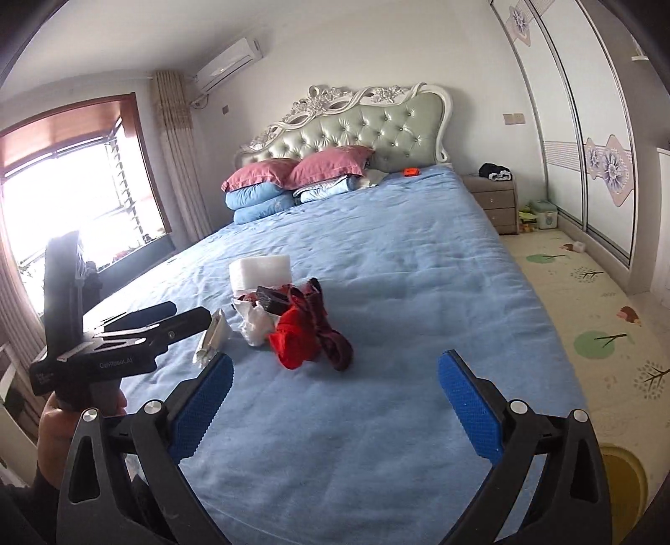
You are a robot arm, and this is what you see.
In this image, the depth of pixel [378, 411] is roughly 17.8 centimeters.
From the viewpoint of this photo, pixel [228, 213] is 254.0 centimeters away.
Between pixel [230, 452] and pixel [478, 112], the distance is 233.2 centimeters.
